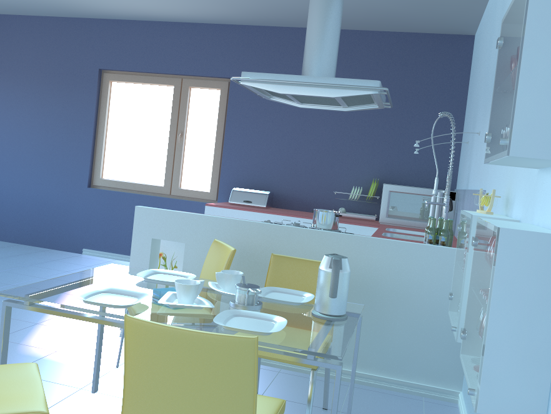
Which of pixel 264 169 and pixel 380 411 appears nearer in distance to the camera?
pixel 380 411

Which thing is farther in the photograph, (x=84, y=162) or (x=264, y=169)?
(x=84, y=162)

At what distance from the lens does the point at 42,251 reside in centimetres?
587

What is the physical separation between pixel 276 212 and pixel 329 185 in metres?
0.71

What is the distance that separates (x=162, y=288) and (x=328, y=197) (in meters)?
3.25

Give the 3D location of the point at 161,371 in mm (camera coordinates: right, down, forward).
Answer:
(-283, 407, 1386)

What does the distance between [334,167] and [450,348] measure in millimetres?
2596

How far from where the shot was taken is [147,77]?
18.8 feet

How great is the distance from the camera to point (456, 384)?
2921mm

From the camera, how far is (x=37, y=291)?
6.37ft

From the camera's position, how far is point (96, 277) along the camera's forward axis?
226cm

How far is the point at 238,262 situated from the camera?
10.5 ft

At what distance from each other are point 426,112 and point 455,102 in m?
0.27

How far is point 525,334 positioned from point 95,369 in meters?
1.92

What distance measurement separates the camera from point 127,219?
5.79m

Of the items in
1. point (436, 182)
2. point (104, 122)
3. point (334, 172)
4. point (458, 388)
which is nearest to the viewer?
point (458, 388)

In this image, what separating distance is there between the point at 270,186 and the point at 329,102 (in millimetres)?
2025

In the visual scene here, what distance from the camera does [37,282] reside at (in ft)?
6.75

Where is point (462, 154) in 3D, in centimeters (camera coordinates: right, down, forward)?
(160, -45, 473)

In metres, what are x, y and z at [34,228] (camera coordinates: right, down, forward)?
(-2.63, 0.24, 6.07)

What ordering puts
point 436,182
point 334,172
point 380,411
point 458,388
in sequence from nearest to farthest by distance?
point 380,411
point 458,388
point 436,182
point 334,172

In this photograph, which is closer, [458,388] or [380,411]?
[380,411]

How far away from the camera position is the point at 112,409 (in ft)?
7.90
